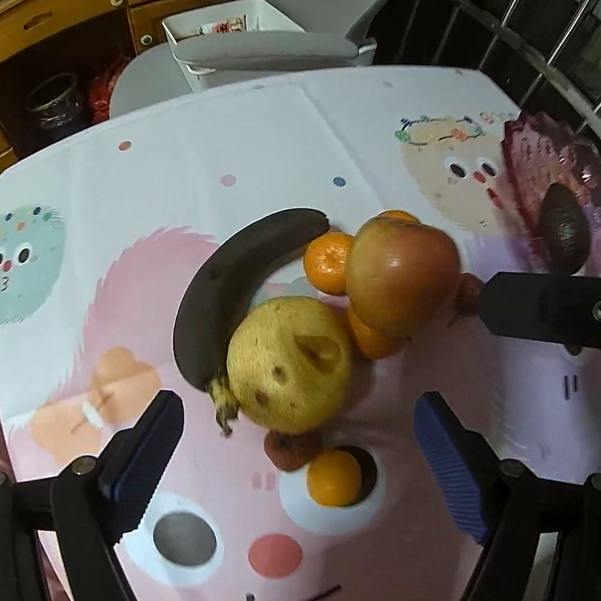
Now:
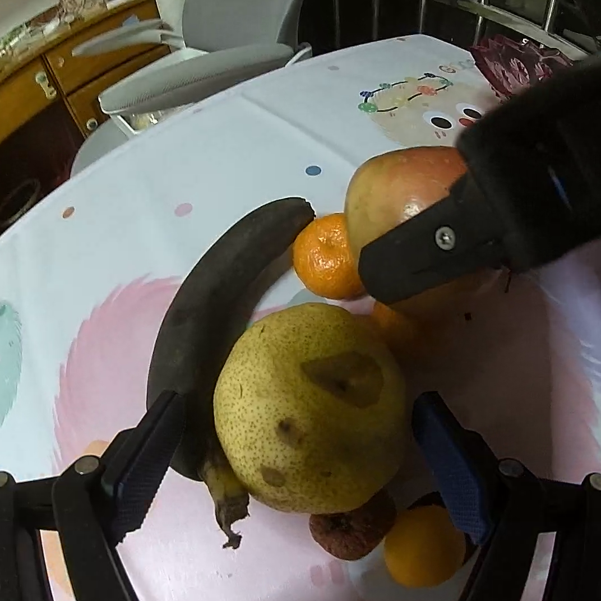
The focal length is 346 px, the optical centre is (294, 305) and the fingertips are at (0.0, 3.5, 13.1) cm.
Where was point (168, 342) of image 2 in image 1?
[200, 289]
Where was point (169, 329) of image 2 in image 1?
[202, 279]
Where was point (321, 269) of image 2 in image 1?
[322, 272]
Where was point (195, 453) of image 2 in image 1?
[206, 374]
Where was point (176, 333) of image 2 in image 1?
[208, 285]
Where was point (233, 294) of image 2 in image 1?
[257, 266]
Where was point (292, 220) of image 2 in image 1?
[312, 228]
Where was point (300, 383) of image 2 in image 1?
[292, 347]
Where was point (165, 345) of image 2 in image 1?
[197, 290]
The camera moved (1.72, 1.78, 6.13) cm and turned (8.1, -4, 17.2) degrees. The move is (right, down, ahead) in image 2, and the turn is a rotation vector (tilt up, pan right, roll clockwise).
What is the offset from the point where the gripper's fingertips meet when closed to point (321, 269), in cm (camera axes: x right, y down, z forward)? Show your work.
Same point in image 1: (322, 272)
Lens distortion: small
Corrected for the turn = (322, 272) rotated by (-8.1, 4, -17.2) degrees = (342, 310)
Parallax in y = 310 - 269 = 41 px
Pixels from centre = 310 - 305 = 5 px
Depth = (focal length * move down - pixels from centre * move ahead) / parallax = (346 * 1.78 - 5 * 6.13) / 41 = (615.88 - 30.65) / 41 = 585.23 / 41 = 14.3 cm
Right of the camera = (x - centre x) * depth / focal length = (321 - 294) * 14.3 / 346 = 1.1 cm
Down from the camera = (y - centre y) * depth / focal length = (269 - 305) * 14.3 / 346 = -1.5 cm
Offset = (right, down, depth) - fingertips = (1.1, -1.5, 14.3) - (0.0, 3.5, 13.1) = (1.1, -5.0, 1.2) cm
Would the fingertips close on that exact spot? no
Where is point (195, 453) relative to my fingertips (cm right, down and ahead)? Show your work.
Same point in image 1: (206, 374)
Lens distortion: too large to triangulate
Depth by eye: about 11.6 cm
Right of the camera: about -3.7 cm
Down from the camera: about 5.5 cm
Offset = (right, down, depth) - fingertips = (-3.7, 5.5, 11.6) - (0.0, 3.5, 13.1) = (-3.7, 2.0, -1.5) cm
Would the fingertips close on that exact spot? maybe
